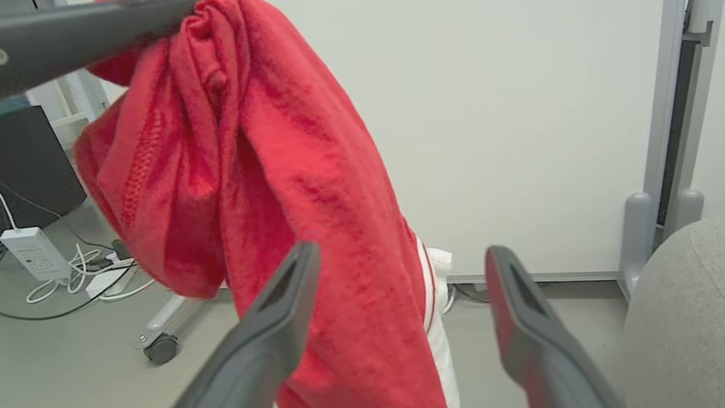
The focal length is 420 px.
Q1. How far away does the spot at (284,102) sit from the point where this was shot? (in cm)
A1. About 15.9 centimeters.

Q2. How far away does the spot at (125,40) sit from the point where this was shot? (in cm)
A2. About 14.4 centimeters.

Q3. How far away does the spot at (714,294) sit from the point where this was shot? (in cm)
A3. About 31.0 centimeters.

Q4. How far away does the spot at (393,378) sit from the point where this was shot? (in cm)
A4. About 16.4 centimeters.

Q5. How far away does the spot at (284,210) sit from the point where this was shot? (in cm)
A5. About 15.0 centimeters.

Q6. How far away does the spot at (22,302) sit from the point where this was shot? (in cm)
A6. About 126.6 centimeters.

